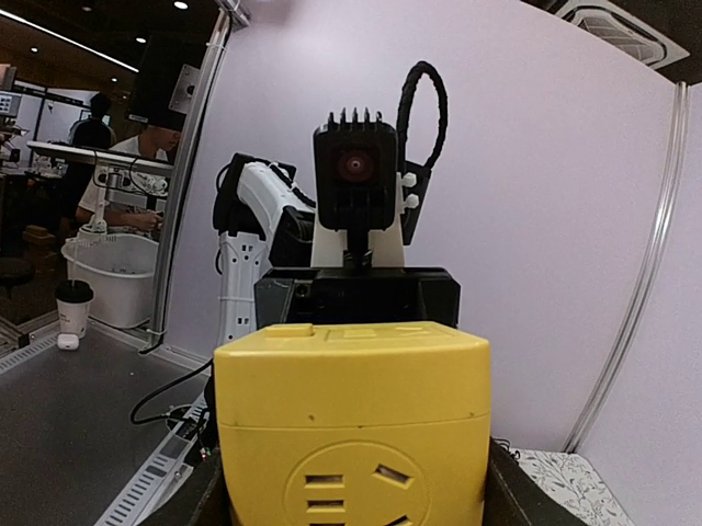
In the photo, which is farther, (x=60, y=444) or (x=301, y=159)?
(x=301, y=159)

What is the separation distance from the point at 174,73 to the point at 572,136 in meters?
0.881

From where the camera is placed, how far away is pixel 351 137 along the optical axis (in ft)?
0.486

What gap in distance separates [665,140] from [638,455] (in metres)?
0.699

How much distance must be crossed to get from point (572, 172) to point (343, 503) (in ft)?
2.547

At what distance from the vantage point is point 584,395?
738 mm

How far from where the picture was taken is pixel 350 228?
169mm

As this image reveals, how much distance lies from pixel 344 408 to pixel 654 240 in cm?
90.9

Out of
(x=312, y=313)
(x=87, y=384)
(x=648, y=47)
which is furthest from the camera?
(x=648, y=47)

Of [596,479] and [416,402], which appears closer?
[416,402]

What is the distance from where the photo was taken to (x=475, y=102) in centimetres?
64.6

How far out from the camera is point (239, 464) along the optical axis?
2.63 inches

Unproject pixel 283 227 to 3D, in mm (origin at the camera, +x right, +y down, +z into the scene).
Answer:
(-62, -30, 332)

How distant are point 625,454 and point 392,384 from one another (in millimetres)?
859

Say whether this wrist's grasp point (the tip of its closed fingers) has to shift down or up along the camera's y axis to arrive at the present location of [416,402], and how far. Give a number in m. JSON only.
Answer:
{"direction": "up", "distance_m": 0.025}

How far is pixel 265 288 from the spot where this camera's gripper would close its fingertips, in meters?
0.096

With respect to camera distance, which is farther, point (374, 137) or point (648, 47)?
point (648, 47)

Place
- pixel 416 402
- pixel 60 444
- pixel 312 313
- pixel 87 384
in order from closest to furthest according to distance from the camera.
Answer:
pixel 416 402 → pixel 312 313 → pixel 60 444 → pixel 87 384

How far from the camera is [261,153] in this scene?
0.678 metres

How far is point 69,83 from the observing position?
331.1cm

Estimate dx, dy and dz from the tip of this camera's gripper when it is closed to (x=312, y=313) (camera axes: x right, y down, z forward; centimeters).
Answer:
(-2.1, -2.7, 8.9)

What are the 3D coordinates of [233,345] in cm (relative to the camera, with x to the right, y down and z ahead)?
(-2.5, 1.8, 7.4)

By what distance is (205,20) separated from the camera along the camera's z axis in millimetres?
3179

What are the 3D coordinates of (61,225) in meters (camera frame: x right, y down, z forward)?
(-2.570, -0.316, 2.609)

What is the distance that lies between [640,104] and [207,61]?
36.96 inches

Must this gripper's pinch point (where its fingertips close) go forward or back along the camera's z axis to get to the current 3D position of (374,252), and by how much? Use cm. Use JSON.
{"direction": "forward", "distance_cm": 9.9}

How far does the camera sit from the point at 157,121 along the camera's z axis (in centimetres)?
73.4
